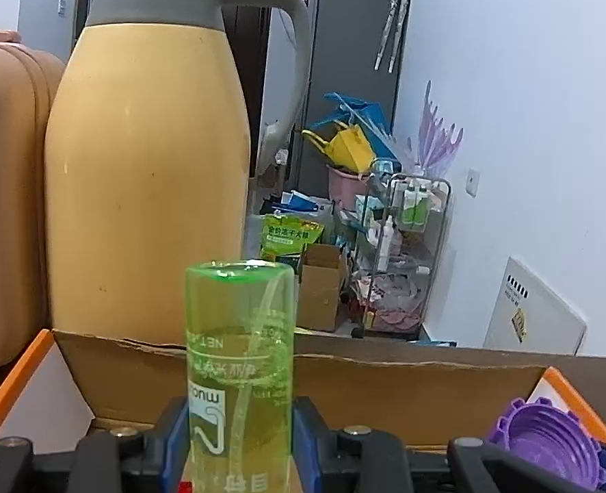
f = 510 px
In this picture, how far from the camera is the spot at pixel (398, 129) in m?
2.70 m.

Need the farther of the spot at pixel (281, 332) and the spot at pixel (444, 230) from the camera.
The spot at pixel (444, 230).

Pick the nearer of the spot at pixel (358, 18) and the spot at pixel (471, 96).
The spot at pixel (471, 96).

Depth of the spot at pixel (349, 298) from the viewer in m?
2.21 m.

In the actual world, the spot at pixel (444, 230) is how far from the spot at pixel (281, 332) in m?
1.89 m.

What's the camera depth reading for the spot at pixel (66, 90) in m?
0.28 m.

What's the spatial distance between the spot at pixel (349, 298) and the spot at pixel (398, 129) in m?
1.04 m.

